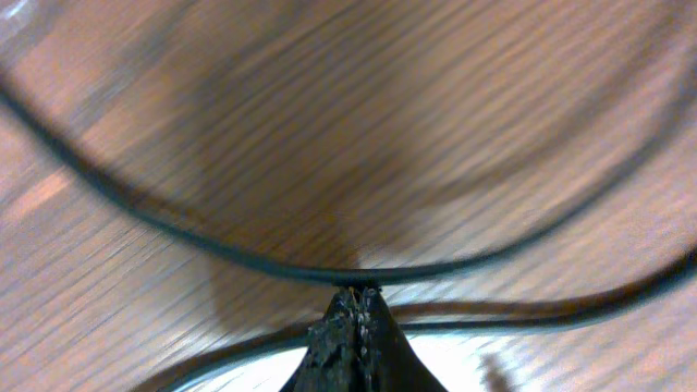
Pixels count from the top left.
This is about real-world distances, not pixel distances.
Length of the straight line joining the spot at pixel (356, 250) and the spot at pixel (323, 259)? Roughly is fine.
Around 1 cm
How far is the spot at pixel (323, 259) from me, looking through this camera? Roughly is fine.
Around 11 cm
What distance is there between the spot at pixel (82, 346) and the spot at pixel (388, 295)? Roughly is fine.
Around 9 cm
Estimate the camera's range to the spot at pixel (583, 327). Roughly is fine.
Around 11 cm
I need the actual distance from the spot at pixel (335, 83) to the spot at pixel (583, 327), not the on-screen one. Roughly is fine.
Around 11 cm
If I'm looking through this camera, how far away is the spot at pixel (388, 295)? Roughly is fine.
Around 11 cm
